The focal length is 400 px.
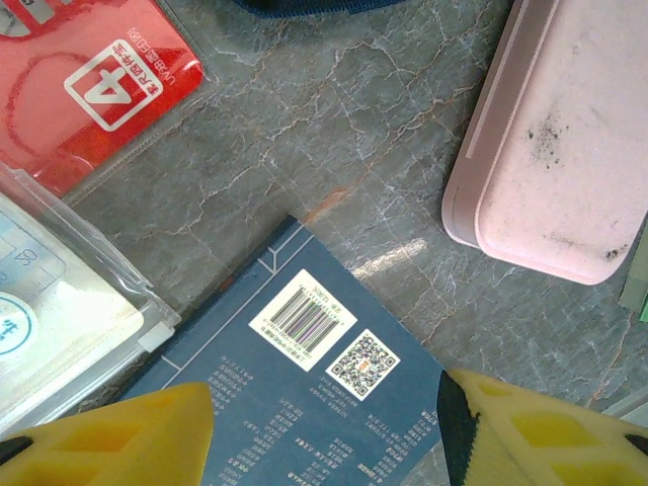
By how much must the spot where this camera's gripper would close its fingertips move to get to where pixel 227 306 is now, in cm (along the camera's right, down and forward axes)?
(-3.5, -1.2, 5.1)

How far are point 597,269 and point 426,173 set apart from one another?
0.086m

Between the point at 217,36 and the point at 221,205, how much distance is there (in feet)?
0.181

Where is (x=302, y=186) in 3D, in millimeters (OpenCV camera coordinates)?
(-6, -21, 150)

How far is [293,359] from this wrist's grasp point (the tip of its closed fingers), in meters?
0.066

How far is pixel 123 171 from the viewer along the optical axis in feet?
0.426

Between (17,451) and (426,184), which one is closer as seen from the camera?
(17,451)

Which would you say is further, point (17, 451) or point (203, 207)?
point (203, 207)

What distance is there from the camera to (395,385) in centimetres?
17.5

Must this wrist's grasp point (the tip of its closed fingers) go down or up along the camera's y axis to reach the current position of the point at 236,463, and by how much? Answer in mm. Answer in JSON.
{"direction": "down", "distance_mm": 55}

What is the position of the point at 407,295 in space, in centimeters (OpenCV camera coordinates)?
(4.0, 2.3, 17.8)

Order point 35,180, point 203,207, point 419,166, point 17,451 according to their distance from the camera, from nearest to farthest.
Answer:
point 17,451, point 35,180, point 203,207, point 419,166

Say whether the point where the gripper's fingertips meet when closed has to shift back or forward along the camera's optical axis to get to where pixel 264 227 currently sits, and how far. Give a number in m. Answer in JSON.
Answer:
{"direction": "forward", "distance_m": 0.056}

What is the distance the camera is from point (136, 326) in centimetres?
13.9

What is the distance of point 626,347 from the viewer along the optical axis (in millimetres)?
239

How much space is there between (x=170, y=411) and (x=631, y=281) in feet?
0.819

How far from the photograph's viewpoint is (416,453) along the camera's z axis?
0.187m

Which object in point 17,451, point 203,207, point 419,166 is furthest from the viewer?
point 419,166

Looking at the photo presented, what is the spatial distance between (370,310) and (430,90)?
0.090m

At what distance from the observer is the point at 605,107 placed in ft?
0.484

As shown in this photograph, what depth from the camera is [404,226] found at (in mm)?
168

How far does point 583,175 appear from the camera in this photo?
15.3 cm

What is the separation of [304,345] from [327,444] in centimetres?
5.1

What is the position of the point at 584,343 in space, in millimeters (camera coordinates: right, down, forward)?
(152, 57, 226)

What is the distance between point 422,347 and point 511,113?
0.330 feet

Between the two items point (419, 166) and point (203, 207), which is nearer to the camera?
point (203, 207)

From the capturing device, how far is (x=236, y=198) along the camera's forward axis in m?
0.144
